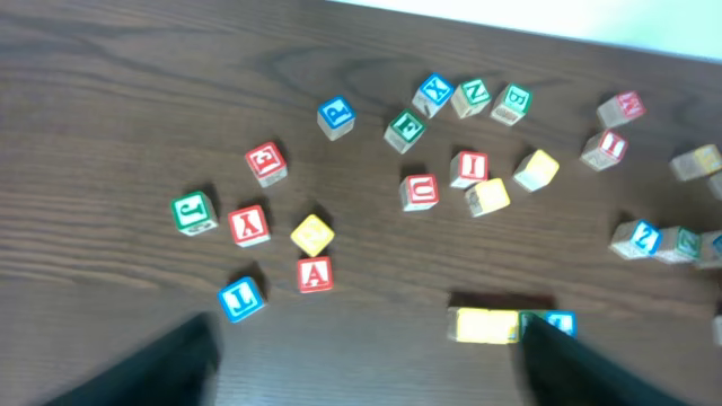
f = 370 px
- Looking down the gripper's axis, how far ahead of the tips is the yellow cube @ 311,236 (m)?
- 0.225 metres.
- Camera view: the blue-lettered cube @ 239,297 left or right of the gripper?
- Left.
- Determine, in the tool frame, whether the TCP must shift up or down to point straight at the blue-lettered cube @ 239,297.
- Down.
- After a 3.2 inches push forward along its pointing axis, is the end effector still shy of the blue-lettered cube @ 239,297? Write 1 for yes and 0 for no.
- 1
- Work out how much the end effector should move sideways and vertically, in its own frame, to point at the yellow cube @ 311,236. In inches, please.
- Left 1.9 inches, then down 4.2 inches.
